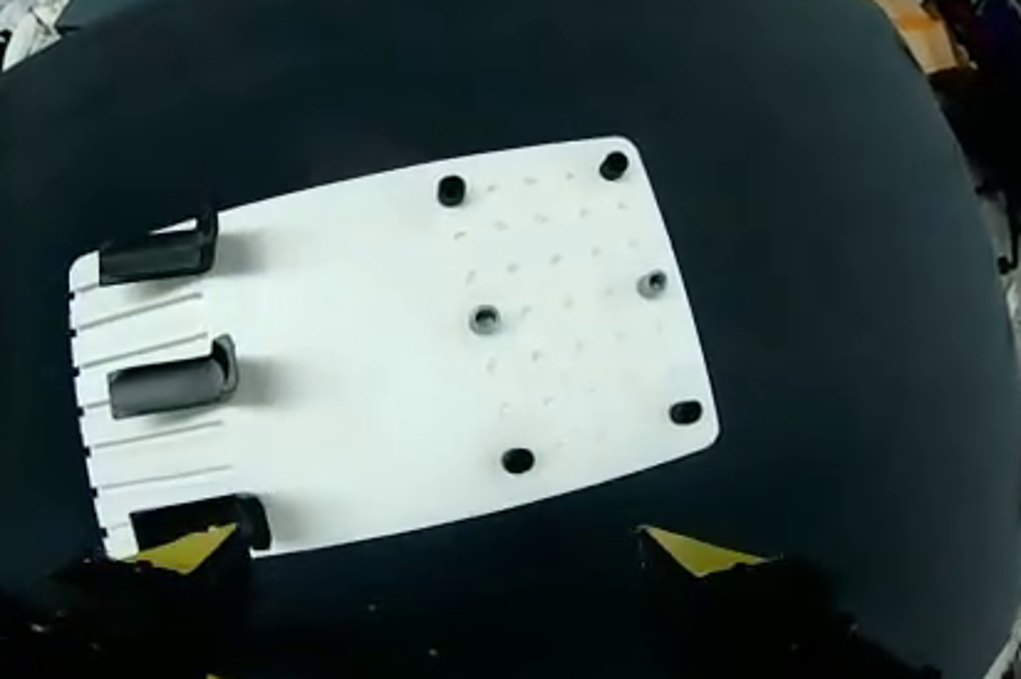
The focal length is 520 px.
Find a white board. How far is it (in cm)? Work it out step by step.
Location: (370, 424)
Opposite edges: (344, 182), (421, 525)
Span in the image = √((421 - 344)² + (525 - 182)²) = 352 px
True span ≈ 15.7 cm
Distance from the camera = focal length · true span / span in the image = 520 · 15.7 / 352 = 23.2 cm
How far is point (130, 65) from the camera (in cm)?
25.1
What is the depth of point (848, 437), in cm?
23.0
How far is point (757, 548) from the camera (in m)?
0.22
